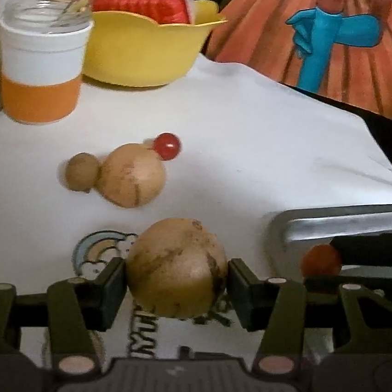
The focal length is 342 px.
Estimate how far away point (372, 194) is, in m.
0.333
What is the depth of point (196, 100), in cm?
39.8
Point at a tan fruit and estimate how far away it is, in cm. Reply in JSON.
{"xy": [175, 267], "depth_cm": 13.5}
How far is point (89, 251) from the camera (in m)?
0.207
